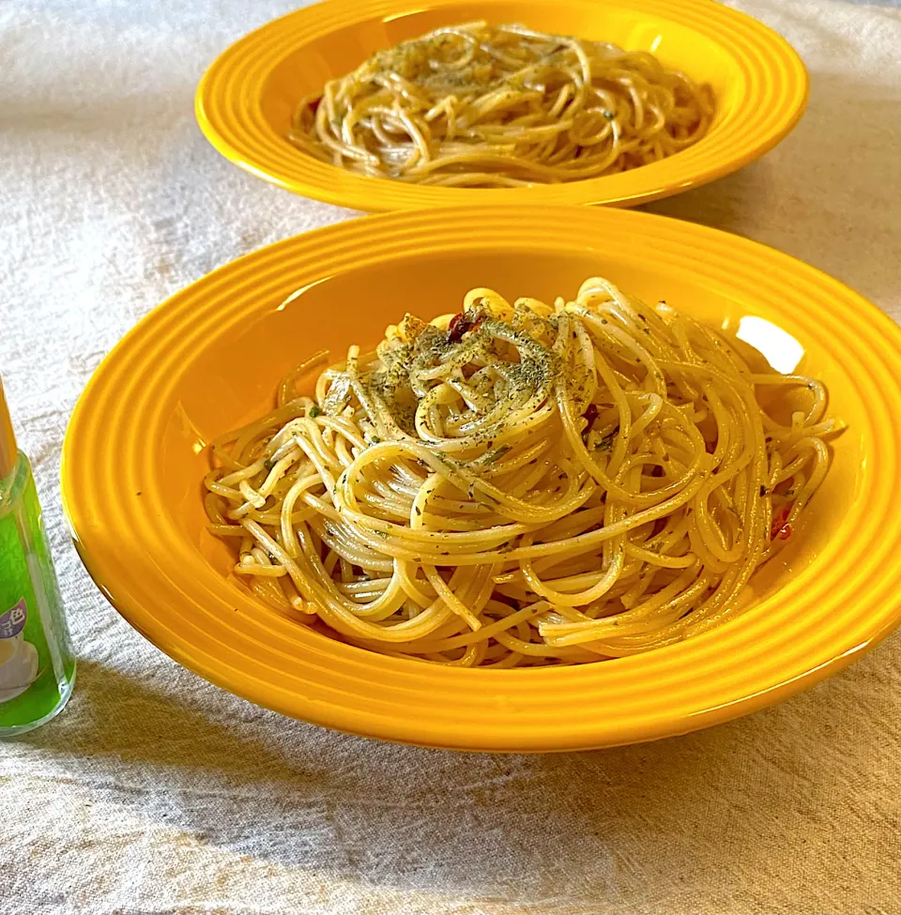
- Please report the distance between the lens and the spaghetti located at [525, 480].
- 44.6 centimetres
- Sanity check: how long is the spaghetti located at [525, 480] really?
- 16.5 centimetres
